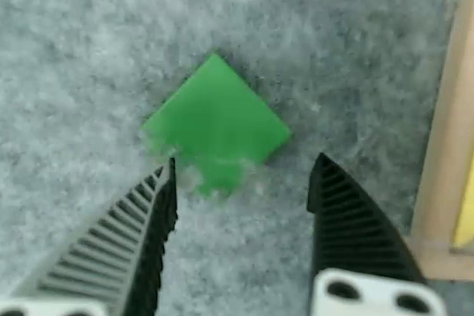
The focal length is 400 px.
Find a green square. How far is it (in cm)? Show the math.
Location: (216, 125)
Endpoints: (175, 92), (247, 165)
Apparent size = √((247 − 175)² + (165 − 92)²) = 103 px
Physical size ≈ 3.4 cm
Distance from the camera = focal length × physical size / apparent size = 400 × 3.4 / 103 = 13.2 cm
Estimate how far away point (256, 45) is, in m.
0.13
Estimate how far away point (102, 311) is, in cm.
6.9
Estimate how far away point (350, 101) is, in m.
0.14
